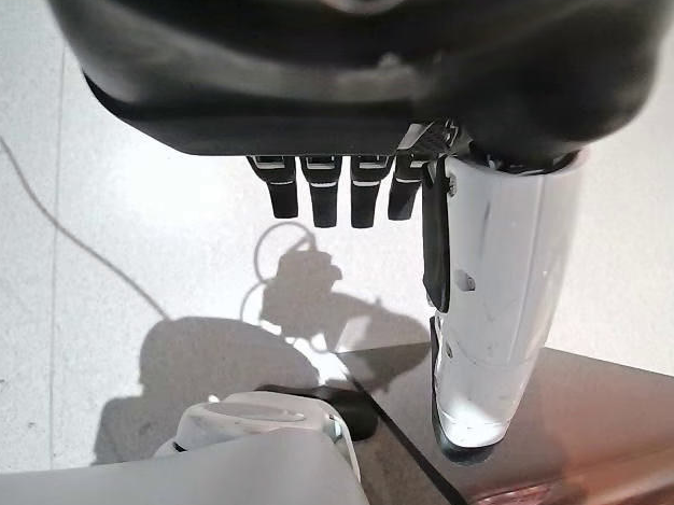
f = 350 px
What depth does the camera see the surface at <55, 176> at in centimetres? Round it. Return JSON. -> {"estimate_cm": 51}
What depth does the camera see the surface at <53, 118> at in centimetres? Round it. Return JSON. -> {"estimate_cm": 52}
What depth does the camera see the surface at <224, 194> at in centimetres? Round it. Return JSON. -> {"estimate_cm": 54}
What depth does the camera see the surface at <89, 451> at in centimetres? Round it. Return JSON. -> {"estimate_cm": 44}
